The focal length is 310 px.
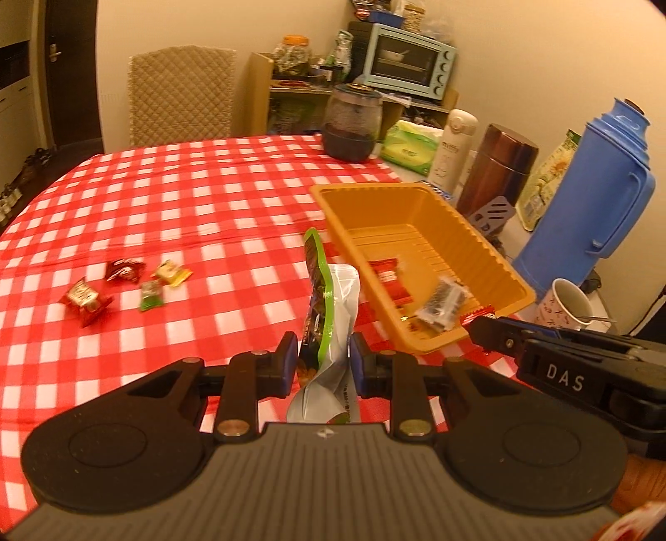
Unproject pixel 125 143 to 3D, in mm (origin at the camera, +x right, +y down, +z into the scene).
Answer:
(-945, -571, 1186)

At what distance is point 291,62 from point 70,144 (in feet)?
8.63

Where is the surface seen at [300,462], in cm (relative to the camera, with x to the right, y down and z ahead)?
(-0.4, 3.8, 5.0)

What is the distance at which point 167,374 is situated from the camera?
8.4 centimetres

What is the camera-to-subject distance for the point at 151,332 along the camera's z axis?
285 millimetres

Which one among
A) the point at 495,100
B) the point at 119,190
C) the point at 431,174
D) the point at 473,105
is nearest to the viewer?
the point at 119,190

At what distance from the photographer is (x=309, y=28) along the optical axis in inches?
44.98

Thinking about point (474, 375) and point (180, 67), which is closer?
point (474, 375)

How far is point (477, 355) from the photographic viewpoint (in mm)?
327

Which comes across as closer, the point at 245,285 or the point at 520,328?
the point at 520,328

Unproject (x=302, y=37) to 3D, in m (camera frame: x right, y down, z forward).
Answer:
(-0.092, -0.962, 1.070)

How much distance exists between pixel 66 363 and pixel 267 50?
1.42m

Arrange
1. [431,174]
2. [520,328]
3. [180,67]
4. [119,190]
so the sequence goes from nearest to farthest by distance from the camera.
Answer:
[520,328] → [119,190] → [431,174] → [180,67]

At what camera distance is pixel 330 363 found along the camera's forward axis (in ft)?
0.42

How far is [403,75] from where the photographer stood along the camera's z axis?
3.898 ft

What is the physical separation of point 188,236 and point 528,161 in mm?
579

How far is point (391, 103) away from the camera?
3.959ft

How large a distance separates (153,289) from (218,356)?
11.0cm

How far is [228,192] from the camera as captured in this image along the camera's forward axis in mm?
497

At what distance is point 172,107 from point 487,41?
1343 millimetres

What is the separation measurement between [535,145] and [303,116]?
1212mm

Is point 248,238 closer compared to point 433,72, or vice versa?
point 248,238

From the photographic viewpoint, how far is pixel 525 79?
2.783 ft
